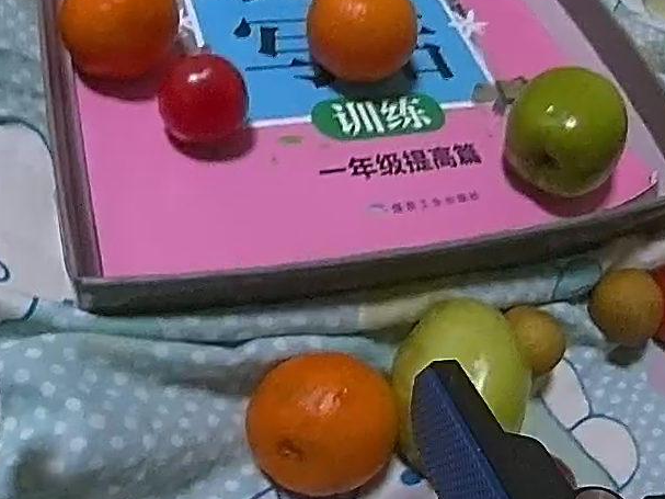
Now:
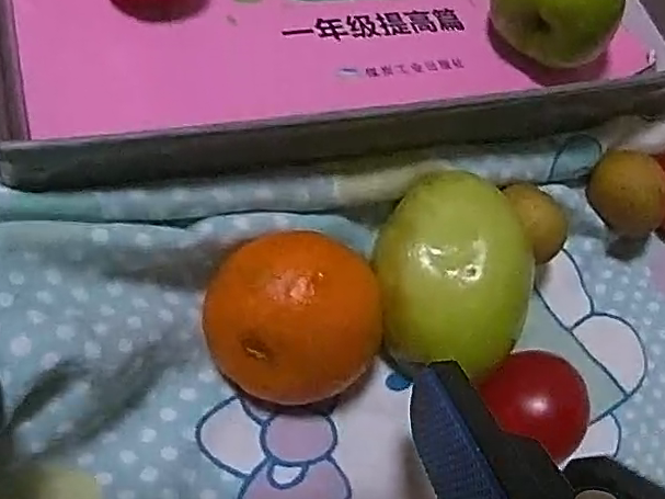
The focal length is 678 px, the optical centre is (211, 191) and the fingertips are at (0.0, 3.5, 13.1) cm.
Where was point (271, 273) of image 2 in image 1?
[303, 389]
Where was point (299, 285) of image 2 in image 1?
[327, 400]
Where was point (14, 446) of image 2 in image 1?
out of view
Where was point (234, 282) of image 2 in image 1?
[273, 395]
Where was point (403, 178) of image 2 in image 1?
[420, 304]
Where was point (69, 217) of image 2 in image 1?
[136, 335]
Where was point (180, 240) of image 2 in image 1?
[228, 359]
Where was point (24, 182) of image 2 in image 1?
[100, 308]
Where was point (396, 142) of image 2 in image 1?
[415, 274]
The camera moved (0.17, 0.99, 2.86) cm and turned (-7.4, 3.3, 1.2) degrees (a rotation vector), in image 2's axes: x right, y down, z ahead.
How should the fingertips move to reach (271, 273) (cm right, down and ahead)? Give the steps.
Match in image 1: (303, 389)
Lens distortion: too large to triangulate
Depth by eye ≈ 13.4 cm
Right of the camera = (x − centre x) × depth / focal length = (271 − 211) × 13.4 / 678 = 1.2 cm
Down from the camera = (y − centre y) × depth / focal length = (273 − 191) × 13.4 / 678 = 1.6 cm
Offset = (right, down, depth) − fingertips = (1.2, 1.6, 13.4) − (0.0, 3.5, 13.1) = (1.2, -1.9, 0.3) cm
Is that point where the fingertips would close? maybe
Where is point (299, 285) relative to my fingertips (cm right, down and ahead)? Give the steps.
Match in image 1: (327, 400)
Lens distortion: too large to triangulate
Depth by eye ≈ 13.2 cm
Right of the camera = (x − centre x) × depth / focal length = (299 − 211) × 13.2 / 678 = 1.7 cm
Down from the camera = (y − centre y) × depth / focal length = (285 − 191) × 13.2 / 678 = 1.8 cm
Offset = (right, down, depth) − fingertips = (1.7, 1.8, 13.2) − (0.0, 3.5, 13.1) = (1.7, -1.7, 0.1) cm
Is that point where the fingertips would close? maybe
